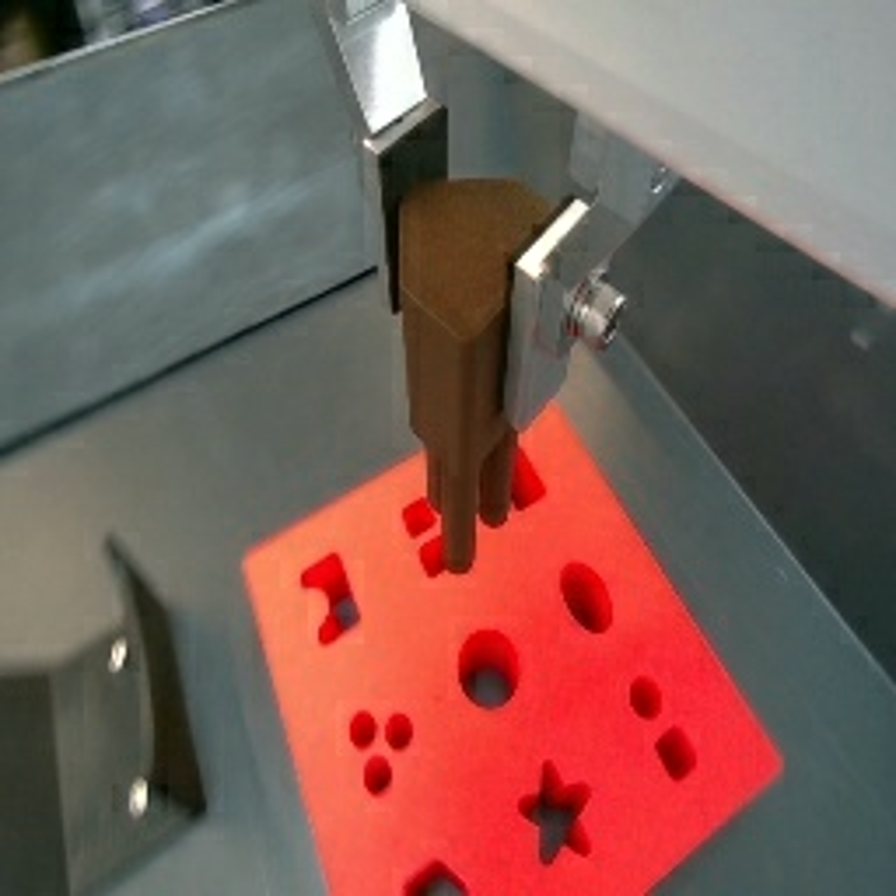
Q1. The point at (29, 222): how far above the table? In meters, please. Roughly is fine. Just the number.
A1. 0.09

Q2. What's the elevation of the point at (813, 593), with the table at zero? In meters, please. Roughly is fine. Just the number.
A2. 0.00

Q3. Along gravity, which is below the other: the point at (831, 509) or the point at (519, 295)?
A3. point at (831, 509)

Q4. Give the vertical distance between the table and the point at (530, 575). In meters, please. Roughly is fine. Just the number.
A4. 0.05

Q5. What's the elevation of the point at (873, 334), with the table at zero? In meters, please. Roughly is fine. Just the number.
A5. 0.13

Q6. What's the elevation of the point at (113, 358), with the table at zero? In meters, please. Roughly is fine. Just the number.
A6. 0.02

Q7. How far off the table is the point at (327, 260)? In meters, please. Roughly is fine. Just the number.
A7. 0.02

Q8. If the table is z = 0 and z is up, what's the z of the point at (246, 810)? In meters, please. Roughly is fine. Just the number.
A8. 0.00

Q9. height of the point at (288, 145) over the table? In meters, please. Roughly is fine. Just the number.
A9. 0.08

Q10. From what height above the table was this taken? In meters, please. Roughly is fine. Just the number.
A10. 0.36

